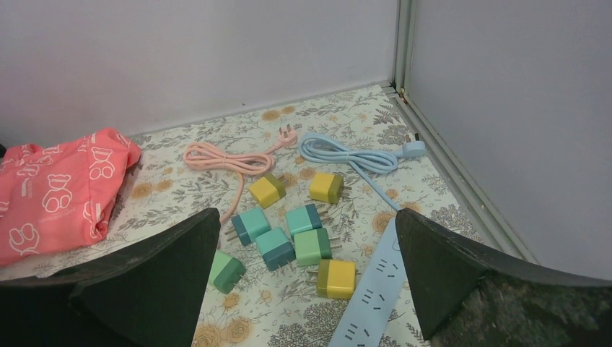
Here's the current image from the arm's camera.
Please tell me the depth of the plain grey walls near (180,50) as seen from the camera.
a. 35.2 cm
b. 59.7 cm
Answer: b. 59.7 cm
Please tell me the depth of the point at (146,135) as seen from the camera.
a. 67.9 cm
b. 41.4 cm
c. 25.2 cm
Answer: a. 67.9 cm
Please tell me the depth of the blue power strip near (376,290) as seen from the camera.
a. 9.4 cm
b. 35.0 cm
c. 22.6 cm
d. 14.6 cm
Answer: b. 35.0 cm
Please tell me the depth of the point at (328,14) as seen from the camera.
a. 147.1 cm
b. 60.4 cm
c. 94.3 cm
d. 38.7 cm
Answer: b. 60.4 cm
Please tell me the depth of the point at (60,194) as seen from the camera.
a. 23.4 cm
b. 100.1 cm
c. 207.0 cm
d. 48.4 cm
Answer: d. 48.4 cm
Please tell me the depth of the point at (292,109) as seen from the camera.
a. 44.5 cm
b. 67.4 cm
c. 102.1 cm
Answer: b. 67.4 cm
